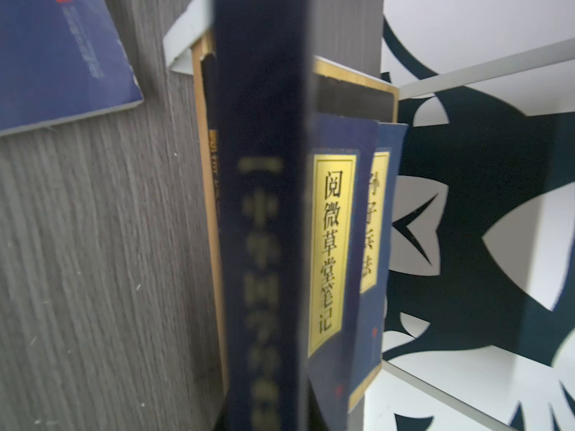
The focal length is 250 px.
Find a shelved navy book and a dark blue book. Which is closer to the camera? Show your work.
Shelved navy book: pixel (40, 69), depth ≈ 8.7 cm
Dark blue book: pixel (344, 137), depth ≈ 11.3 cm
Depths: 8.7 < 11.3
Closer to the camera: shelved navy book
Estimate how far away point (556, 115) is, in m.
0.220
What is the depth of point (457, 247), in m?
0.289
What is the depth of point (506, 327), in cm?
27.0
